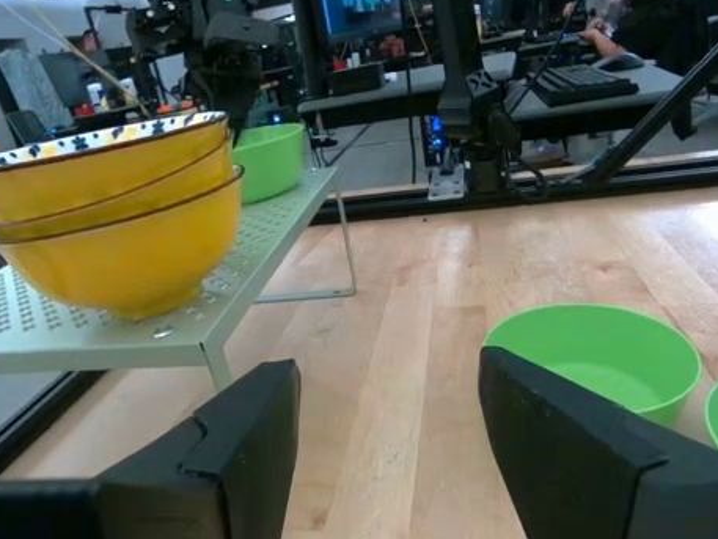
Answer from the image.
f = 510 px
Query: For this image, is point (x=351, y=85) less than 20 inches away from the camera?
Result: No.
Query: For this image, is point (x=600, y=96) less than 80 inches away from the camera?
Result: Yes.
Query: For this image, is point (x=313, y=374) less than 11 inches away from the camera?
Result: No.
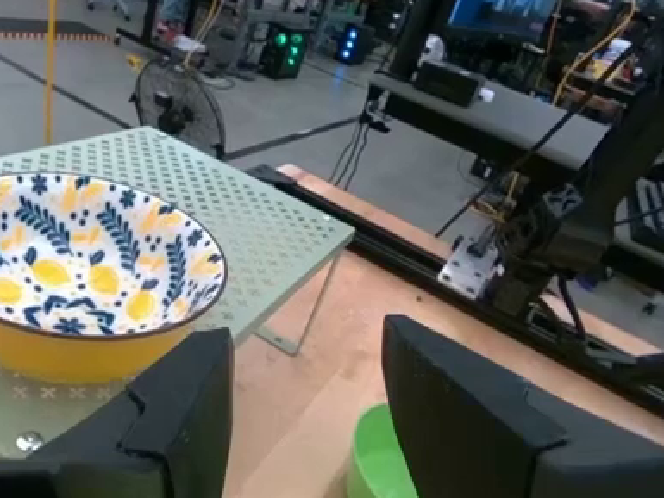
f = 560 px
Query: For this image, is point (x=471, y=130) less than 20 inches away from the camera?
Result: No.
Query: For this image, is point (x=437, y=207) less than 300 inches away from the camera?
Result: Yes.
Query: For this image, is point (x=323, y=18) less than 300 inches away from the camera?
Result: Yes.
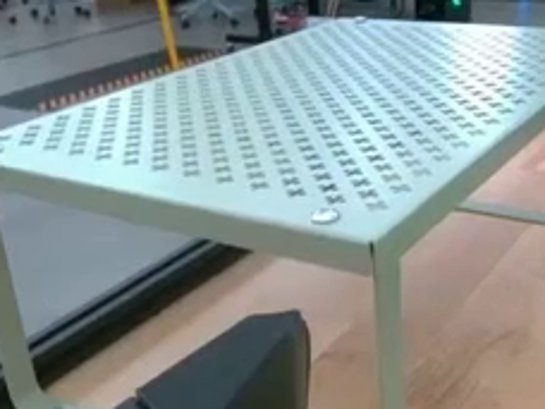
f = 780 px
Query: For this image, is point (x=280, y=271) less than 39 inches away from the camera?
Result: Yes.
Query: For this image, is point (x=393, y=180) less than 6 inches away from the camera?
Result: No.
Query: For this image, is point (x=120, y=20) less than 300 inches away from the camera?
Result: Yes.
